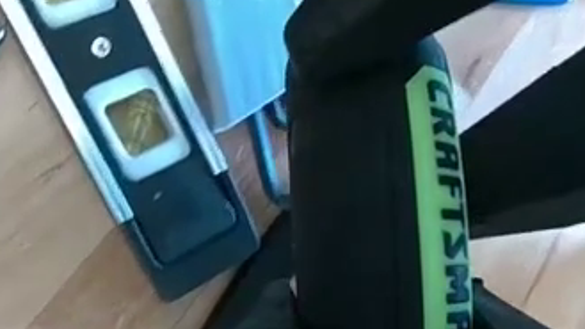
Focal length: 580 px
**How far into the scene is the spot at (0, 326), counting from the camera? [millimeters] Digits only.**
173

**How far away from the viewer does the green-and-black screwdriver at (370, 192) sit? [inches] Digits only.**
3.0

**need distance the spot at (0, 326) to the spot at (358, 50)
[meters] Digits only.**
0.149

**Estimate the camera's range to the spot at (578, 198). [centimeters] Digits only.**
9.8

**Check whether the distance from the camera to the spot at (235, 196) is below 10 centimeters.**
no

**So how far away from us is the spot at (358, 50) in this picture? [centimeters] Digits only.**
7.8

